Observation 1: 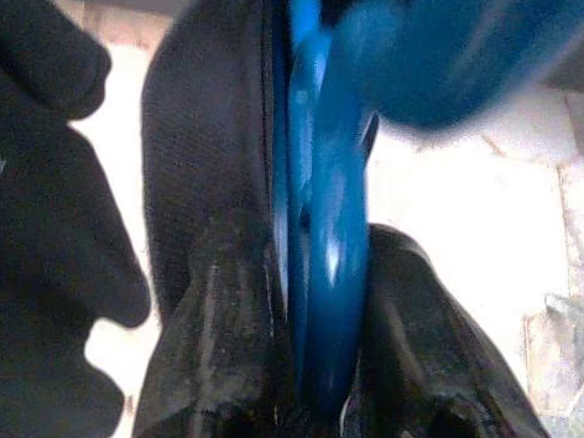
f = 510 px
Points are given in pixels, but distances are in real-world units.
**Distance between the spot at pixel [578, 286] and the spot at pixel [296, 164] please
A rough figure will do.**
The distance is about 97 centimetres.

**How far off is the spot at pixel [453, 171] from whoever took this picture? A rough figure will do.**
Depth: 100 centimetres.

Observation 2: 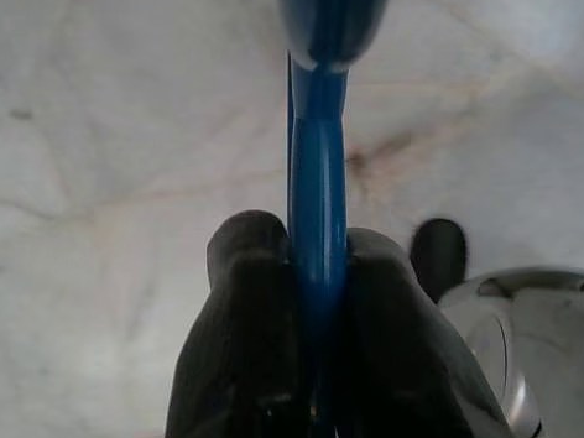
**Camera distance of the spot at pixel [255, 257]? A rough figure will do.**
8 centimetres from the camera.

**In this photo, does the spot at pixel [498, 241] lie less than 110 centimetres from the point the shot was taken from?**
Yes.

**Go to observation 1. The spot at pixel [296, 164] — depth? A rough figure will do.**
Somewhere near 9 centimetres.

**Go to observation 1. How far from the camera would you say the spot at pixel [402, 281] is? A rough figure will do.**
About 7 centimetres from the camera.

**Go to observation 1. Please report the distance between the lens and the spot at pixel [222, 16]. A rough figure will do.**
Roughly 10 centimetres.

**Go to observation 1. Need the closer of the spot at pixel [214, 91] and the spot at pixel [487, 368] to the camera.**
The spot at pixel [487, 368] is closer to the camera.

